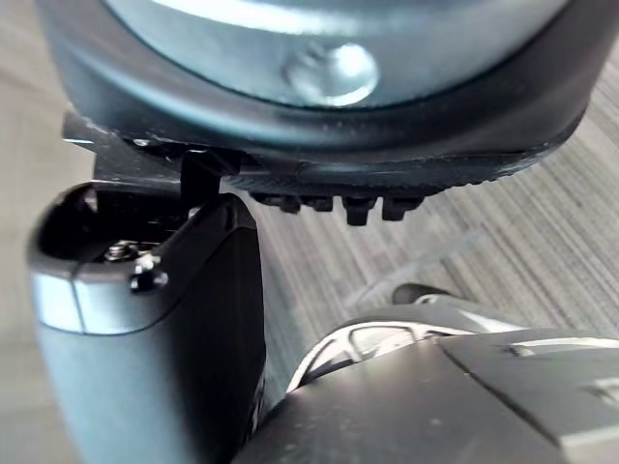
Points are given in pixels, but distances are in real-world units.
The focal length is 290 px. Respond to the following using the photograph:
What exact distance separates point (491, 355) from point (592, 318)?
0.536 metres

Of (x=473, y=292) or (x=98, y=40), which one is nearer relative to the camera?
(x=98, y=40)

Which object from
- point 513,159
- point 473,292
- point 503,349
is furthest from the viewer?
point 473,292

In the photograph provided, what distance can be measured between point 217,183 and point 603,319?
620mm

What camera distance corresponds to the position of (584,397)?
2.80 inches

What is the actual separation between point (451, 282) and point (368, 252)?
0.151 m

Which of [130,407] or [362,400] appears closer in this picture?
[130,407]

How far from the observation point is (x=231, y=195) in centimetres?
7.1

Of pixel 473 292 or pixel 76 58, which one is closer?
pixel 76 58

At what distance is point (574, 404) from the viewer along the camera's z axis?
68mm

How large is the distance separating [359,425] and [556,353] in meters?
0.069

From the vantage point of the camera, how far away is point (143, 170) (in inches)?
2.32

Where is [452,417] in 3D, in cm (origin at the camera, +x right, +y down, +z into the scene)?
(3.5, 4.7, 7.5)

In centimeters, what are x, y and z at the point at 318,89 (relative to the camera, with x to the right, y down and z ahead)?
(0.1, -2.4, 4.8)

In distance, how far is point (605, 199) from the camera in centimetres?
45.7

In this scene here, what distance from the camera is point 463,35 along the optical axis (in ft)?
0.137

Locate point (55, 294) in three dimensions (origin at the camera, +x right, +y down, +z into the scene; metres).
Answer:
(-0.039, 0.009, 0.044)

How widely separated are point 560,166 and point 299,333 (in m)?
0.545

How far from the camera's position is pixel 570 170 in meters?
0.474

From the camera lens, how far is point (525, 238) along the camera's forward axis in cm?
48.5

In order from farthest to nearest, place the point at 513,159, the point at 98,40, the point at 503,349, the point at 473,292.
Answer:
the point at 473,292, the point at 503,349, the point at 513,159, the point at 98,40

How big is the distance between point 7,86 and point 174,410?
19.87 inches

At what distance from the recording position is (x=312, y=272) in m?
0.589
